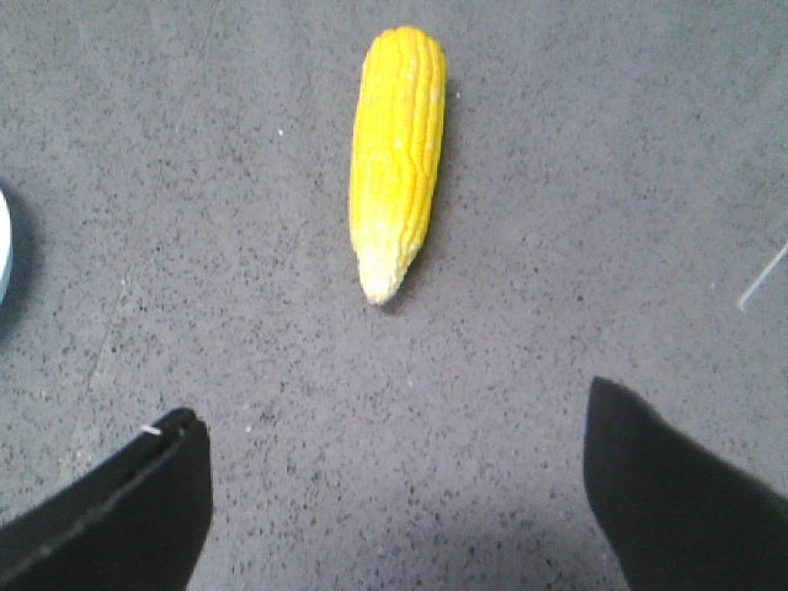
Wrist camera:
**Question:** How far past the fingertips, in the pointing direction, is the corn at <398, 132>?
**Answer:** 232 millimetres.

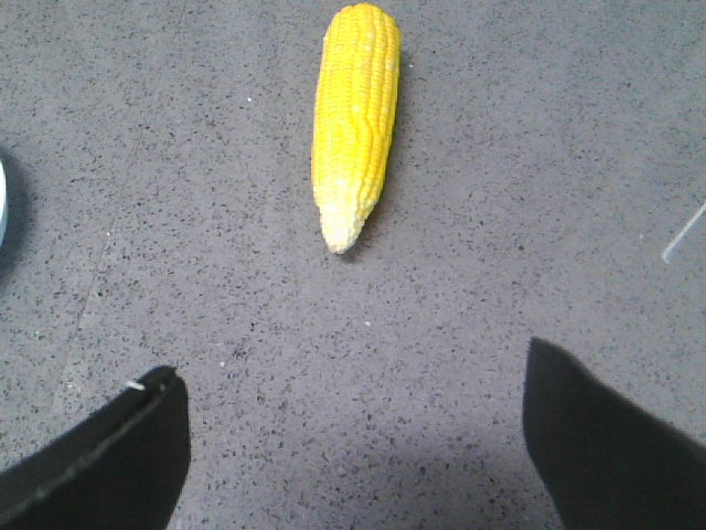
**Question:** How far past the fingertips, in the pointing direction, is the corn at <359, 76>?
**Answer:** 245 millimetres.

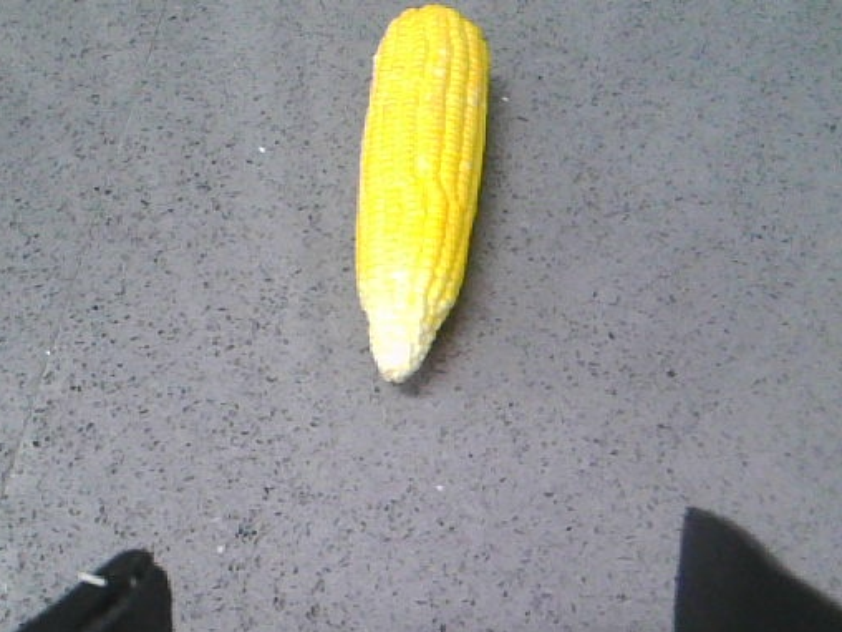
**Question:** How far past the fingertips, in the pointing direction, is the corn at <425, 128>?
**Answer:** 238 millimetres.

